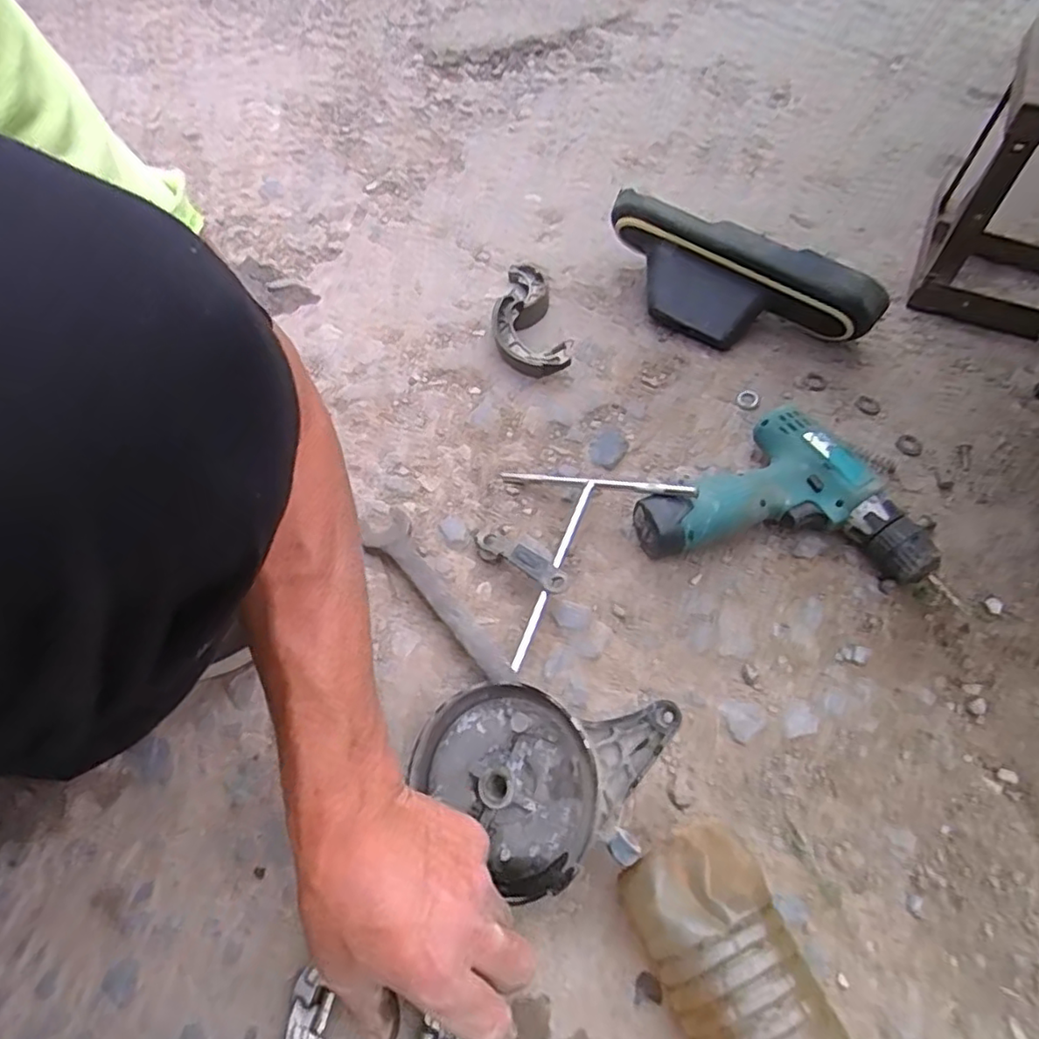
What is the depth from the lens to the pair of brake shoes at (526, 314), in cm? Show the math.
Opposite edges: (511, 265), (553, 374)
Real span across the view ≈ 12.5 cm
Apparent span = √((553 − 511)² + (374 − 265)²) = 117 px
Focal length ≈ 640 px
Depth = focal length × real span ÷ apparent span = 640 × 12.5 ÷ 117 = 68.4 cm
